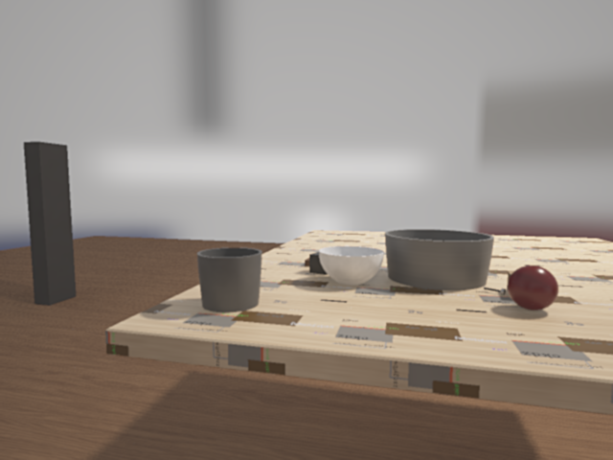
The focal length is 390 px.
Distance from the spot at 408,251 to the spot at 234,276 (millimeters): 279
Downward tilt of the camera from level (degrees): 6
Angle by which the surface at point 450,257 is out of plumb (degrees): 5
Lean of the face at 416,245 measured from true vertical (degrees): 4
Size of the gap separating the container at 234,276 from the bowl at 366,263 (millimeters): 120
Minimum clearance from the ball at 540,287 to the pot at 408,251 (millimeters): 71
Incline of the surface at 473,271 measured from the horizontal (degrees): 83
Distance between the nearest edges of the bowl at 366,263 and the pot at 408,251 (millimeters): 13
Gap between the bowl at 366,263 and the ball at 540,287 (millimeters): 177
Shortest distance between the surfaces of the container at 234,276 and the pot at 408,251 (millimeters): 226
